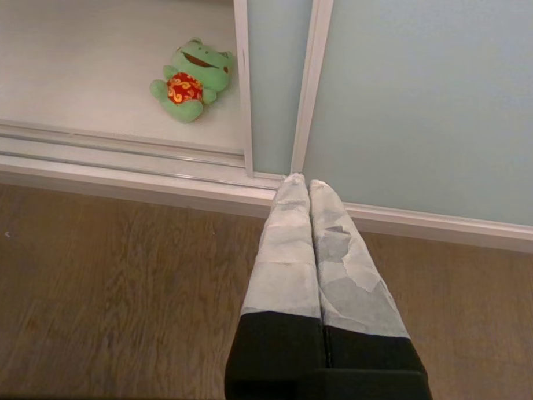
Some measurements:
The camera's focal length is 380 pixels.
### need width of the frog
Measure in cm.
About 16 centimeters.

